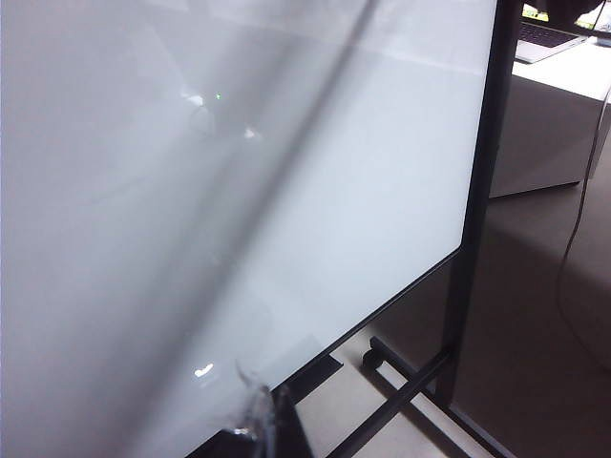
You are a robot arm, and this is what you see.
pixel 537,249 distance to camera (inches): 66
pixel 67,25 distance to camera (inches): 11
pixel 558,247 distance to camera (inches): 66
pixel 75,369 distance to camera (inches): 15
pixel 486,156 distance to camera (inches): 26
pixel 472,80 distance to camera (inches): 22
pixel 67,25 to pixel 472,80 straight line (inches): 18
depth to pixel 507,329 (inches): 56
